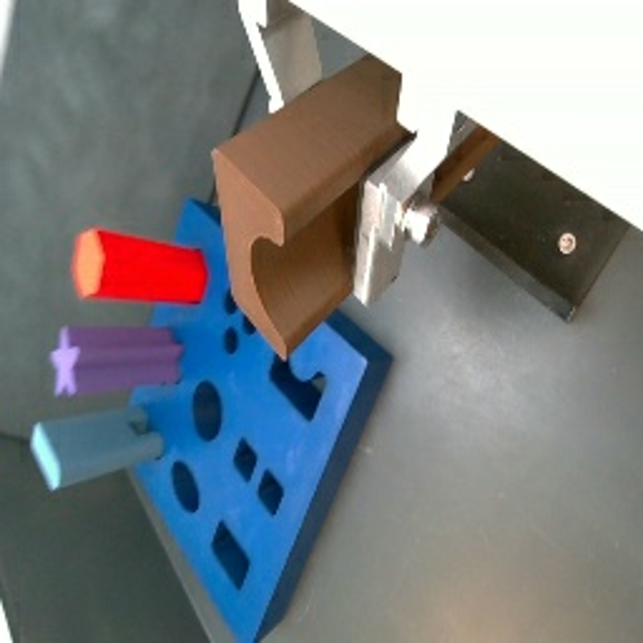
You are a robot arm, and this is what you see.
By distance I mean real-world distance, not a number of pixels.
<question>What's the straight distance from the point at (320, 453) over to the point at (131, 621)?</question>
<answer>0.289 m.</answer>
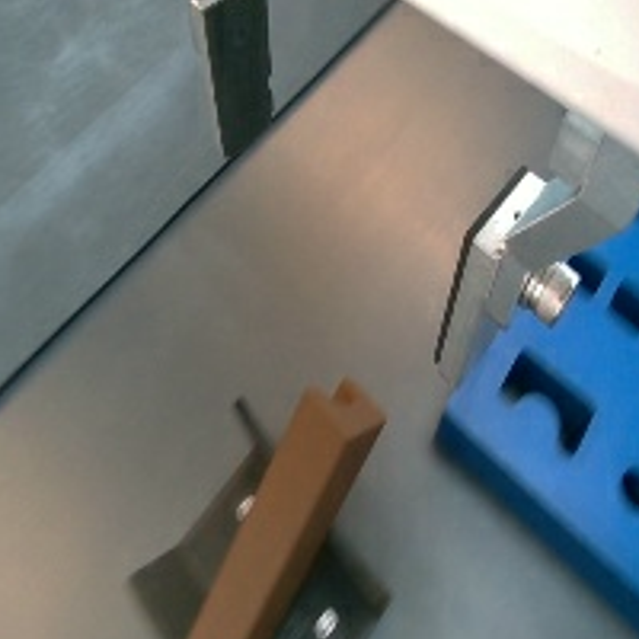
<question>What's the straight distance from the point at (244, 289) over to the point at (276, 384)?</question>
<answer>0.069 m.</answer>
